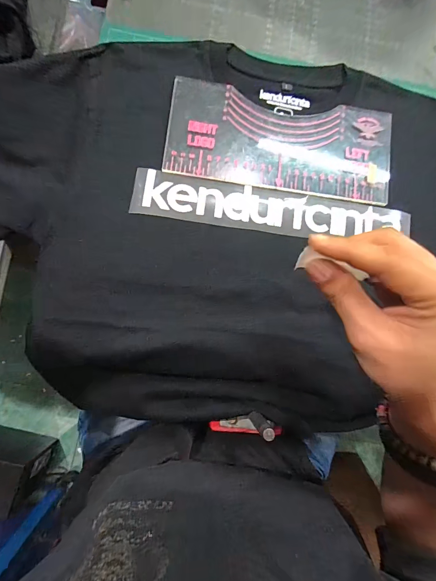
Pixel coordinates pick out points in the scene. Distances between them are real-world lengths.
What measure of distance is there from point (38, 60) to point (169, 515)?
1.489 feet

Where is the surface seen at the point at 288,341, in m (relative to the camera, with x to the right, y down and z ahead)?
(0.074, 0.053, 0.308)

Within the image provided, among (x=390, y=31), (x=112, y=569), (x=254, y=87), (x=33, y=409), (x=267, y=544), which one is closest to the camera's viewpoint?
(x=112, y=569)

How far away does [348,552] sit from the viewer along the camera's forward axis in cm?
22.2

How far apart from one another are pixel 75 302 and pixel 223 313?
148 mm

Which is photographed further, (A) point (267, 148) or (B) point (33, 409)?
(B) point (33, 409)

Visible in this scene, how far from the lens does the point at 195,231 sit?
0.316 meters

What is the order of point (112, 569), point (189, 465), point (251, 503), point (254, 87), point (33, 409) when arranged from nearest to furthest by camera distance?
point (112, 569) → point (251, 503) → point (189, 465) → point (254, 87) → point (33, 409)

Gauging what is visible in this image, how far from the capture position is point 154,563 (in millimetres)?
201

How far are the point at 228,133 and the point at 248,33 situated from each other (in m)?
0.144

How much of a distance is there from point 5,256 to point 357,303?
33.5cm

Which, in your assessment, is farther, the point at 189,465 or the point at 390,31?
the point at 390,31

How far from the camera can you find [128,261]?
307mm

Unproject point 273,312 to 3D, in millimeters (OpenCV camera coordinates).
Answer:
(59, 23, 310)

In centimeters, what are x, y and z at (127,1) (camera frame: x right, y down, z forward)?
(-10.8, -34.6, 35.2)

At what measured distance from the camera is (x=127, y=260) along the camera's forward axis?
0.307m

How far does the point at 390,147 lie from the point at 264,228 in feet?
0.616

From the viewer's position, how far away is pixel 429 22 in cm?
39.3

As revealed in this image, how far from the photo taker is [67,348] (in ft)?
0.998

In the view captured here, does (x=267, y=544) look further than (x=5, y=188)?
No

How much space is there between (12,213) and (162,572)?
12.93 inches

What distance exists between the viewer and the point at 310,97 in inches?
13.88

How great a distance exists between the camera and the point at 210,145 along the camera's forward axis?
0.328 metres
